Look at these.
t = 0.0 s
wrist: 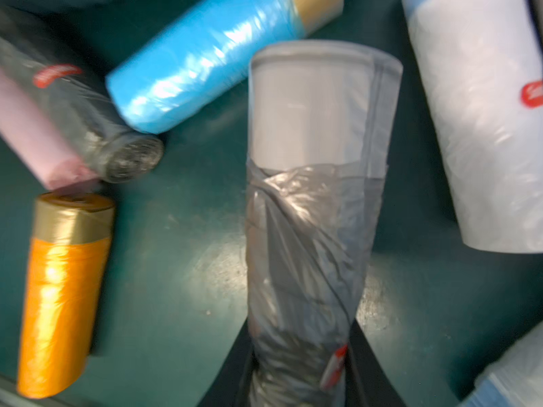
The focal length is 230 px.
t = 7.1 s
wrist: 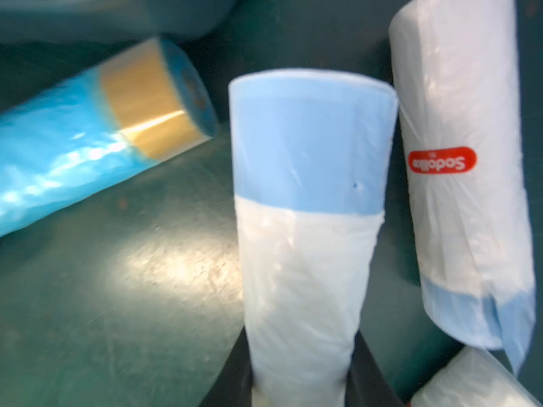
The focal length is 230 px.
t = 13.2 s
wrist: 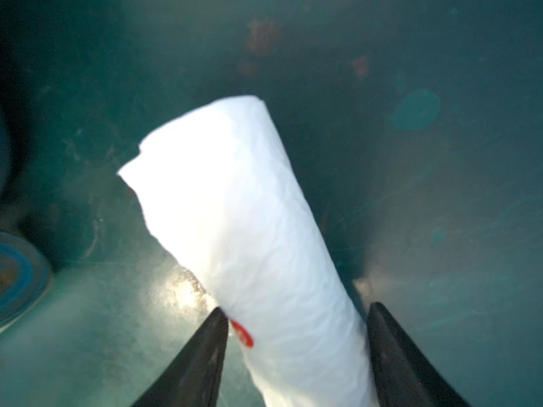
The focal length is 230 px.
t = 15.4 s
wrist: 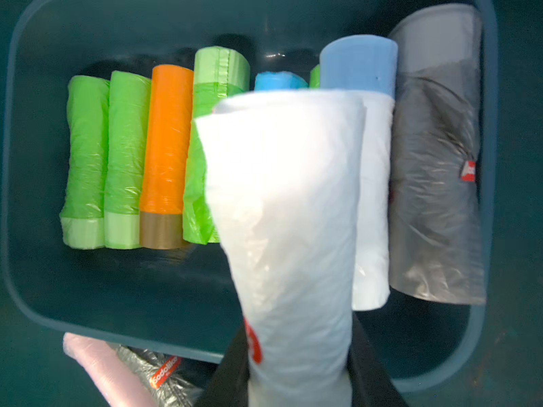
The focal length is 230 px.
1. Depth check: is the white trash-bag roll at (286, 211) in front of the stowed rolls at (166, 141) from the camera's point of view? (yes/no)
Yes.
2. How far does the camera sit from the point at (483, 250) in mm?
About 117 mm.
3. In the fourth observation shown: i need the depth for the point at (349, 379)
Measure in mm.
About 71 mm.
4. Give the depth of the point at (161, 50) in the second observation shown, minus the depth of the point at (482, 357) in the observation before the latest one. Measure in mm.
-26 mm.
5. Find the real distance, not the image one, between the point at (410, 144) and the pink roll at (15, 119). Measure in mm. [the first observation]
About 281 mm.
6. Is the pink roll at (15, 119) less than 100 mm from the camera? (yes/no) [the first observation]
No.
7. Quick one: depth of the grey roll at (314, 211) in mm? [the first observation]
About 66 mm.
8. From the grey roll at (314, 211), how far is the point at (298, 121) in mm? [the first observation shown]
About 24 mm.
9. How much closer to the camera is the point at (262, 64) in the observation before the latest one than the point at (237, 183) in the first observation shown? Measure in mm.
81 mm.
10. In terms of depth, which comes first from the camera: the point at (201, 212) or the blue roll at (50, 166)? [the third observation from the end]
The blue roll at (50, 166).
